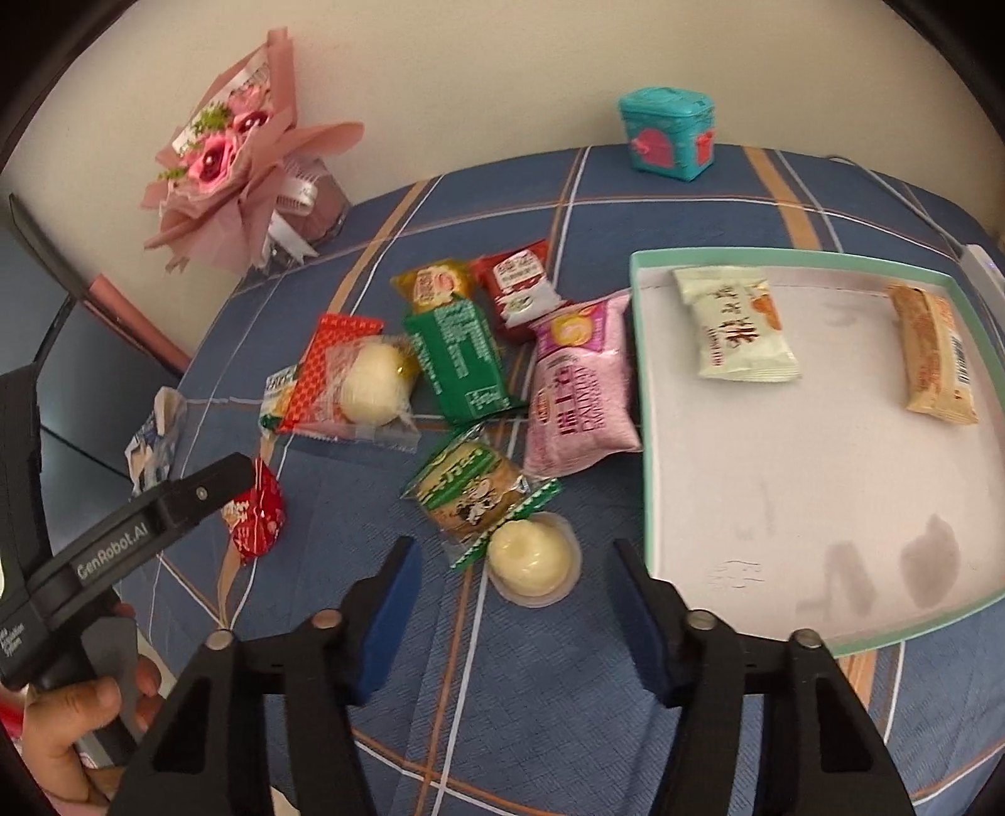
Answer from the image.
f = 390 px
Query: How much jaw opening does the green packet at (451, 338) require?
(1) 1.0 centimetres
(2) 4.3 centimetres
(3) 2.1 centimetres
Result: 2
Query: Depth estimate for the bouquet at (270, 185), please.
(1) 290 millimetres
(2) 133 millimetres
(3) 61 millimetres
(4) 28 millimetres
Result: 1
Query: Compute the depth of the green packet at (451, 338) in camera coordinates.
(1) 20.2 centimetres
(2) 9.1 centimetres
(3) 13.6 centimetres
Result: 1
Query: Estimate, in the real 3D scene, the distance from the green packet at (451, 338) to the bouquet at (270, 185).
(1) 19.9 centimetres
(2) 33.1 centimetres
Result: 2
